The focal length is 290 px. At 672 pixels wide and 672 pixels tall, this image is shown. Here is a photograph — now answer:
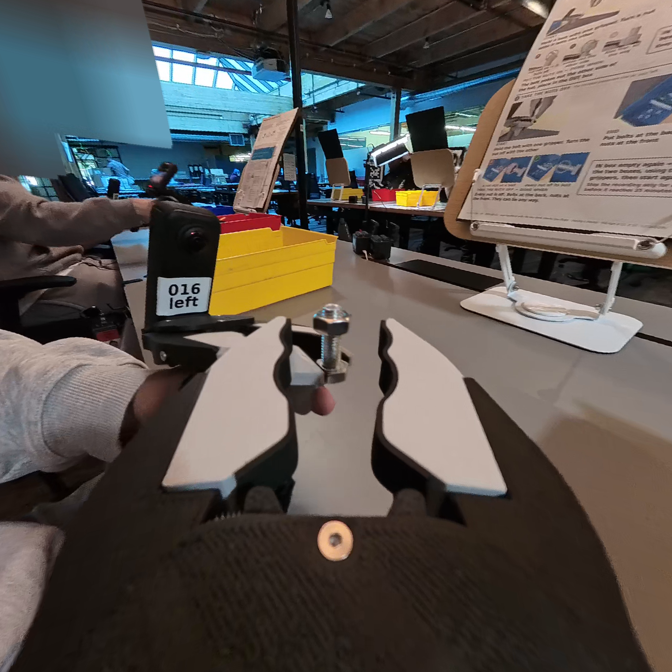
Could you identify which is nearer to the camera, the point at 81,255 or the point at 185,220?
the point at 185,220

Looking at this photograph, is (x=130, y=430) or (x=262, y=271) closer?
(x=130, y=430)

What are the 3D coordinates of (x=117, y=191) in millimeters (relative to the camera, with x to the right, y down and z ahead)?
(-1180, -776, 1595)

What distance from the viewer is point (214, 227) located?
221 mm

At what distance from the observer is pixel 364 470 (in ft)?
0.79

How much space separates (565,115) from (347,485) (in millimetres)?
520

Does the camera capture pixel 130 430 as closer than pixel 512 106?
Yes

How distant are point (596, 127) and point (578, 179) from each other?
2.43 inches

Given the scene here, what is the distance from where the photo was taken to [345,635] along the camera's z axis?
0.133 ft

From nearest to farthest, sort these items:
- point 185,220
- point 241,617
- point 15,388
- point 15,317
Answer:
point 241,617 < point 185,220 < point 15,388 < point 15,317

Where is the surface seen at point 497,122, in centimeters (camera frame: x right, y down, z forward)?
(24.6, -32.5, 45.1)

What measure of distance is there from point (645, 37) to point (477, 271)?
16.68 inches

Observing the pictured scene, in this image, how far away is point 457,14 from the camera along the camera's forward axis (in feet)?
15.73

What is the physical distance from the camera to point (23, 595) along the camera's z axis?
0.17 m

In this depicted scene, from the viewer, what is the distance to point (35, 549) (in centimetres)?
19.7

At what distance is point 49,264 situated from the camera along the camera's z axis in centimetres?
89.6

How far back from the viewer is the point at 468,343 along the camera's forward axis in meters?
0.42

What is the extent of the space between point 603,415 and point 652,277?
3.68m

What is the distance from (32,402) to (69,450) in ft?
0.15

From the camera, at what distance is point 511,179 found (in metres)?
0.42

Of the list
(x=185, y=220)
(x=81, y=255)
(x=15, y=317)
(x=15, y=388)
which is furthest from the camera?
(x=81, y=255)

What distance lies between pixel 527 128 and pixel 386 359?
50.0cm

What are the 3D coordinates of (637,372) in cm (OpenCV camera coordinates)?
(35.7, 4.4, 34.8)
